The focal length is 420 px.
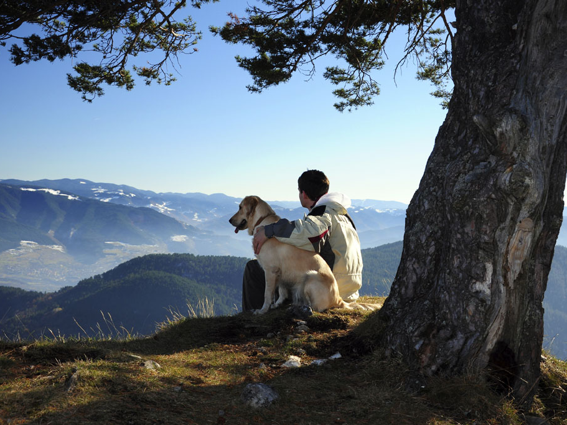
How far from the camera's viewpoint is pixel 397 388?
3.78 m

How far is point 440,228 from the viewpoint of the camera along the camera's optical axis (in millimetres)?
4425

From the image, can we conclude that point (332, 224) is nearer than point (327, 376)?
No

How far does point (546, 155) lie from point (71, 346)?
526 cm

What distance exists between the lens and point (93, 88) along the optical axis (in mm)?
8669

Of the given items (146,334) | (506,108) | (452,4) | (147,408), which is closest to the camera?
(147,408)

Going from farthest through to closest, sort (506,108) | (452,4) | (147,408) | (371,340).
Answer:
1. (452,4)
2. (371,340)
3. (506,108)
4. (147,408)

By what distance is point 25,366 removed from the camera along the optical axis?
4.10 meters

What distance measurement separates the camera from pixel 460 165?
13.0 ft

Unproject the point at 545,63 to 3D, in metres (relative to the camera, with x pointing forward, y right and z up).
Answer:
(3.82, 2.40, 1.37)

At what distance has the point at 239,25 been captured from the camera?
8.07 m

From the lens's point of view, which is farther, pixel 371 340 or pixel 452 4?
pixel 452 4

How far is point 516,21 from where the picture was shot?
13.5 ft

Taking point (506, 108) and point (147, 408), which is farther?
point (506, 108)

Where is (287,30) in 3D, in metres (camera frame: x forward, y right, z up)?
(8.17, 0.08, 3.51)

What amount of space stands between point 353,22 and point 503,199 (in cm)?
580

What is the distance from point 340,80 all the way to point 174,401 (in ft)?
26.9

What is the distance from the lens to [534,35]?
3852mm

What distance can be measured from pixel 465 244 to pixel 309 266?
115 inches

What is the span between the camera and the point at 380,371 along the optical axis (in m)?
4.05

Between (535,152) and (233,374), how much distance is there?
353 centimetres

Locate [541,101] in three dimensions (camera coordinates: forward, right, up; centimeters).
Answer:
(381, 236, 101)

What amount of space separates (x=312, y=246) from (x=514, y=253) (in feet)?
10.1
